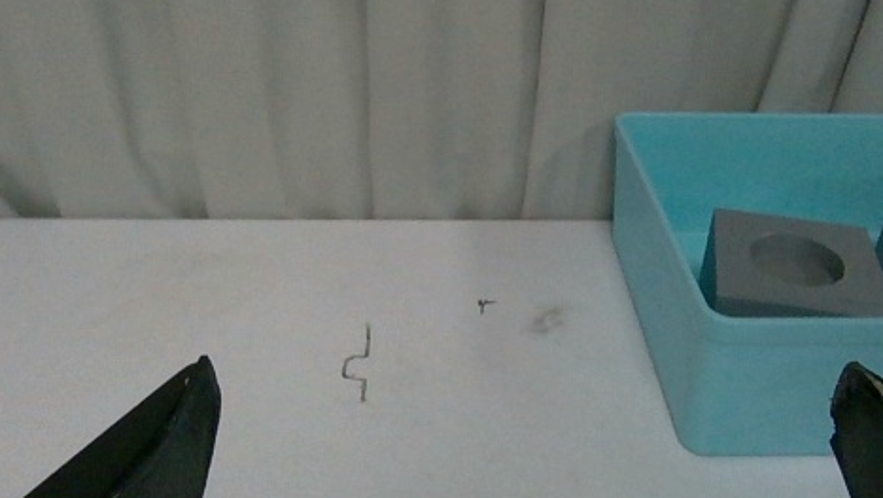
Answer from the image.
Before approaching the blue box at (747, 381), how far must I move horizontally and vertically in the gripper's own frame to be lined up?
0.145 m to the right and 0.192 m down.

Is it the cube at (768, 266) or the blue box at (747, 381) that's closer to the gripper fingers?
The blue box.

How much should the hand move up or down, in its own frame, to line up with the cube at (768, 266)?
0.176 m down.

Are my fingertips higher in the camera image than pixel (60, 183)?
No.

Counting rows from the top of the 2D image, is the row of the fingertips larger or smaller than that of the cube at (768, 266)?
Larger.

